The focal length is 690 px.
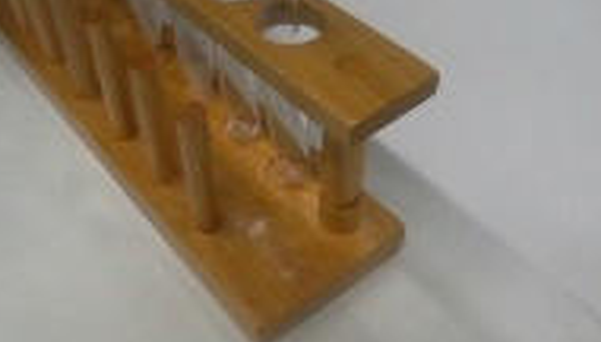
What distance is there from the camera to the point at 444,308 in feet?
0.813

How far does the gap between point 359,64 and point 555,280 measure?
4.52 inches

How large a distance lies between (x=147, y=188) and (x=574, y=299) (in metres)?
0.157

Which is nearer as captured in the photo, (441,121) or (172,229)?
(172,229)

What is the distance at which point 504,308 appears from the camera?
0.249 metres

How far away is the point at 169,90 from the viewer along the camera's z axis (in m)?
0.296

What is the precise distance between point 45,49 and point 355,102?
176mm

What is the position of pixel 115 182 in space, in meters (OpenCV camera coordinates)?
(-0.077, 0.005, 0.280)

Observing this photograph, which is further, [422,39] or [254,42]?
[422,39]

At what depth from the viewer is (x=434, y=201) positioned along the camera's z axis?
0.919ft

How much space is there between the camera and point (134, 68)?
0.220 meters

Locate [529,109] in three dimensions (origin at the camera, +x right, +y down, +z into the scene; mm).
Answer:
(100, -28, 317)

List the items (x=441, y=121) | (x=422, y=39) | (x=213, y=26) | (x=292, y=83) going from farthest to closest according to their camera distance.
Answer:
(x=422, y=39) > (x=441, y=121) > (x=213, y=26) > (x=292, y=83)

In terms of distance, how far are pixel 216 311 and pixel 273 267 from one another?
0.086 feet

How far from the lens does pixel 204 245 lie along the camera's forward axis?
9.58 inches

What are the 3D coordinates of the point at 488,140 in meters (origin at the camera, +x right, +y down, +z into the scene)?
(0.078, -0.013, 0.303)

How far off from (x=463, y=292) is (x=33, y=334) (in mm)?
152

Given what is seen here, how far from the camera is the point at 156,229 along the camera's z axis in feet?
0.863

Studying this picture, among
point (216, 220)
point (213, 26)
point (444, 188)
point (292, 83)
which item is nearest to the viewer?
point (292, 83)

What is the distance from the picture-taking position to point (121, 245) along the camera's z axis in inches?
10.21

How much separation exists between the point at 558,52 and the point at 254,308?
0.207m

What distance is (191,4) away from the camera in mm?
222

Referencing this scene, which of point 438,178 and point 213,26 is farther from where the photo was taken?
point 438,178
